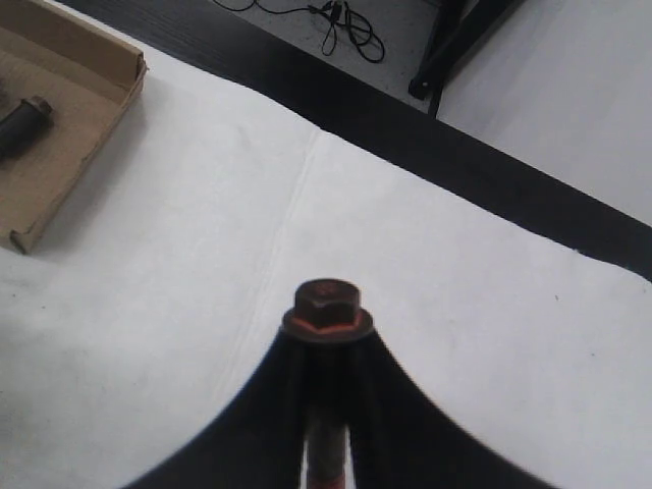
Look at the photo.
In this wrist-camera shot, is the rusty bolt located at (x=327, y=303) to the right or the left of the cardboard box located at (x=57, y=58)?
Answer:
right
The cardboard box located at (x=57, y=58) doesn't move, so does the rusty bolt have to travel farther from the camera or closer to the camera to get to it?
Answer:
farther
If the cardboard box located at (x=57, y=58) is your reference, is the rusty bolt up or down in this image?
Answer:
down
